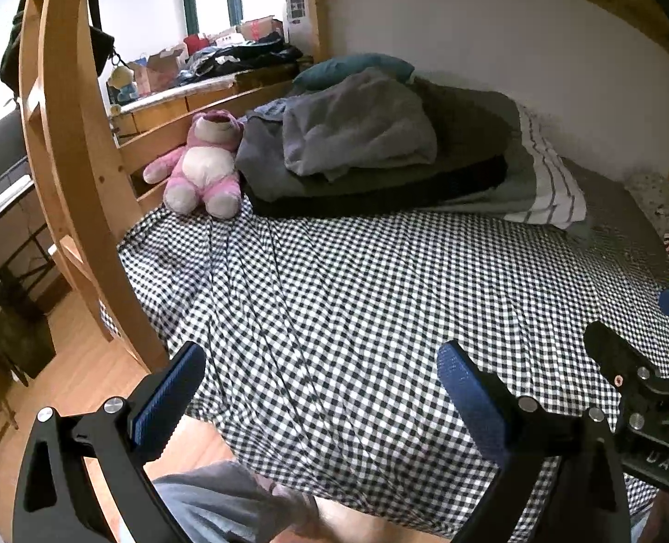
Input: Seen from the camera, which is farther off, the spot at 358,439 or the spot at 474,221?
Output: Of the spot at 358,439 and the spot at 474,221, the one with the larger depth is the spot at 474,221.
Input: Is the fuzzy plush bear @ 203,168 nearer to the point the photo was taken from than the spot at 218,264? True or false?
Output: false
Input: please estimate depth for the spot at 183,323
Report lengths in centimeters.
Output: Seen from the camera, the spot at 183,323 lies at a depth of 42.8 cm.
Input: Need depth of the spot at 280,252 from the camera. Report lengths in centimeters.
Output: From where the picture was taken, the spot at 280,252 is about 54.1 cm away.
